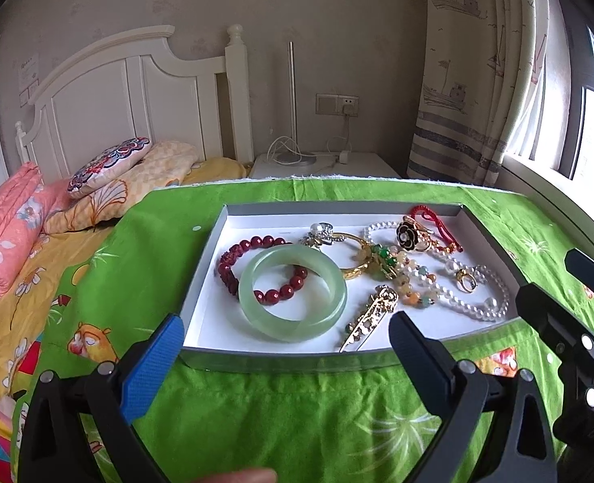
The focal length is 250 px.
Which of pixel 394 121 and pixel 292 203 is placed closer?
pixel 292 203

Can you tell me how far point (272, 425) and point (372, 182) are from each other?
355 mm

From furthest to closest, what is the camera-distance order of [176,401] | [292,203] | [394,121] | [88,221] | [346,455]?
[394,121], [88,221], [292,203], [176,401], [346,455]

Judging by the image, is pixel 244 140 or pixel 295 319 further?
pixel 244 140

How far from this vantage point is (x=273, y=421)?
4.58 inches

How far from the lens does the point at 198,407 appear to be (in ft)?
0.390

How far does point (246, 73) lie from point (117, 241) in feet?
2.621

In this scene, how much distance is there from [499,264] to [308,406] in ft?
0.758

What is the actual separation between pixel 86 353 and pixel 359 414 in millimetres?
208

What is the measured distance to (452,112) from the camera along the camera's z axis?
0.588 metres

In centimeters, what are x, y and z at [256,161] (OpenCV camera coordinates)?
(-15.6, -31.6, 93.1)

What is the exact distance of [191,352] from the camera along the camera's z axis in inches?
5.07

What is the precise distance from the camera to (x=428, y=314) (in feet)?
0.571

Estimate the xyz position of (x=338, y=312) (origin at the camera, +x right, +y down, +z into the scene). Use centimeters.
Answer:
(2.8, 4.8, 16.3)

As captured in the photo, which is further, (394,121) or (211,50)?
(394,121)

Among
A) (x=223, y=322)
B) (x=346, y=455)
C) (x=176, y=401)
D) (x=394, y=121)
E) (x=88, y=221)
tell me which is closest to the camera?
(x=346, y=455)

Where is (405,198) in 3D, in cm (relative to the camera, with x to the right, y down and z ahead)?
(16.0, -6.4, 33.8)

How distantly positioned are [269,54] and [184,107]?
39.5 centimetres

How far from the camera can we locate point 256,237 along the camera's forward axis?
24.1 centimetres

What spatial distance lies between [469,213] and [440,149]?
544 millimetres

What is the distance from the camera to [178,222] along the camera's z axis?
0.948 ft

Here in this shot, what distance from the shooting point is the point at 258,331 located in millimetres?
167

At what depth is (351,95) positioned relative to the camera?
85.9cm
